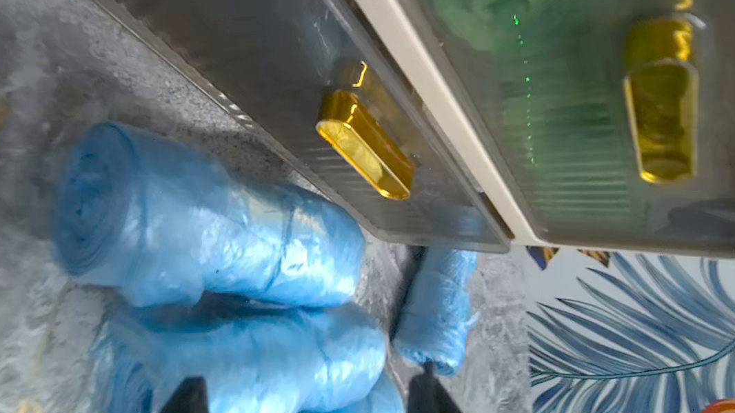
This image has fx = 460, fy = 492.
Putting the blue roll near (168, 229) into the spot the gold handle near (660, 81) currently occupies means moving it which way in the image, left or right?

Right.

If the camera image were flipped horizontally, on which side of the blue roll would the gold handle appear, left or right?

Left.

